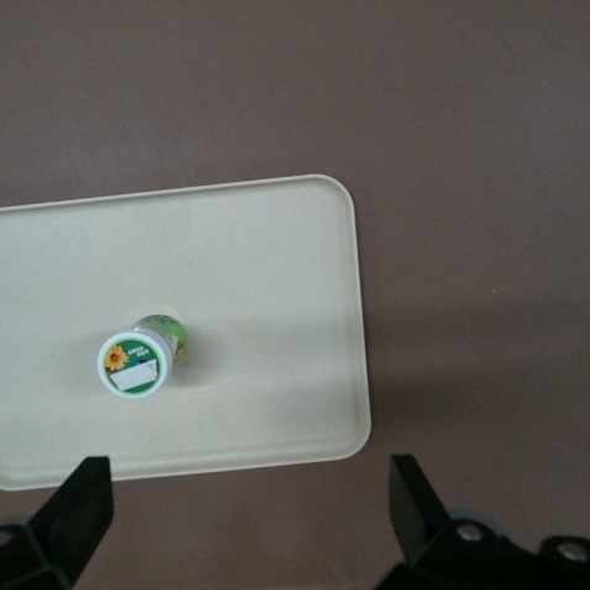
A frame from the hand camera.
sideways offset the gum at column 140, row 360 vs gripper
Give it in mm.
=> left 94 millimetres
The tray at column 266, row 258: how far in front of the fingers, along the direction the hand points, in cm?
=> about 28.9 centimetres
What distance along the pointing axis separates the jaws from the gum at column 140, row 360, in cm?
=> about 18.8 centimetres
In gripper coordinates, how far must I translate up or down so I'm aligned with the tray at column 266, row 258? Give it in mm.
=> up 51 millimetres
